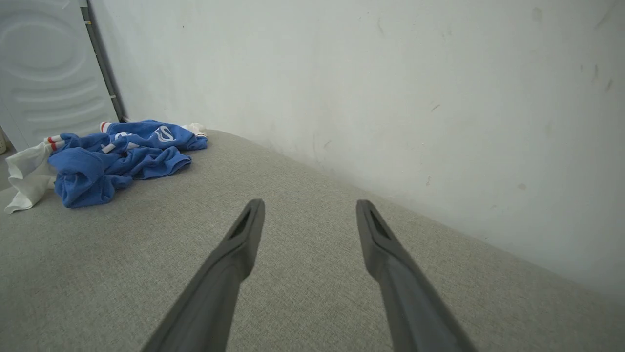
Compute the norm of the vector from the white panel @ (49, 68) to the garment @ (117, 156). (in centimetres) Roughly is fine. -> 131 centimeters
Could you work out the distance between the spot at (218, 338) and the white wall @ (391, 73)? (in centimetres) Roughly is fine. -> 43 centimeters
How far back is the white panel @ (49, 68) relative to the spot at (253, 192), as seen by the camera? (in centimetres) Roughly is fine. -> 75 centimeters
Can you estimate how far the spot at (239, 54) is from the spot at (251, 57)? (in centimetres) Roughly is fine. -> 5 centimeters
Is the spot at (560, 147) or is the garment @ (117, 156) the farther one from the camera? -> the garment @ (117, 156)
Give me the depth of the white wall @ (391, 73). (in centimetres) Roughly is fine. -> 40 centimeters
